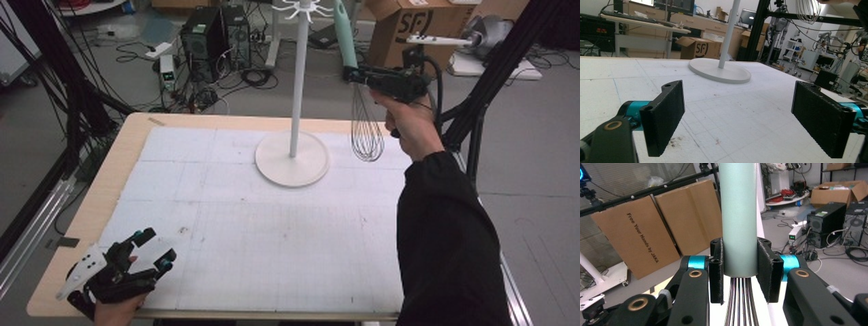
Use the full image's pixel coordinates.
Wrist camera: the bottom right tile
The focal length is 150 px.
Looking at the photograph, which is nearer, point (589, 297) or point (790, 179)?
point (589, 297)

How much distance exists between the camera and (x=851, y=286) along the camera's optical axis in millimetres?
1099

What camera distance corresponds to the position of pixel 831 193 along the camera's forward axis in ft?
6.605

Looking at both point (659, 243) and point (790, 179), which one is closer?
point (659, 243)

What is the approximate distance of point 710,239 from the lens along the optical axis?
7.320 feet

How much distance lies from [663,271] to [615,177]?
1586mm

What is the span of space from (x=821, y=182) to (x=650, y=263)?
3.155 meters

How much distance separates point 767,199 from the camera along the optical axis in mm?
2758

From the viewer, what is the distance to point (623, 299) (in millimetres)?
1753

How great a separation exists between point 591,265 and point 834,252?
9.623 feet

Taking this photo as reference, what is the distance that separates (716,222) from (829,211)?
1.372 metres

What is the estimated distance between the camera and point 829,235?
4.817ft

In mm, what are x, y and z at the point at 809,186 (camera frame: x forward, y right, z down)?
(2790, 1624, -1101)

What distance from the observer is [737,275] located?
0.096 m

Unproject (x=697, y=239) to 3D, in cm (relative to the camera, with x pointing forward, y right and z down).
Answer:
(213.3, -37.5, -6.0)

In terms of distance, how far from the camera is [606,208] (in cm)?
102.6

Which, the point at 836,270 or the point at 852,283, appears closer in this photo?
the point at 852,283
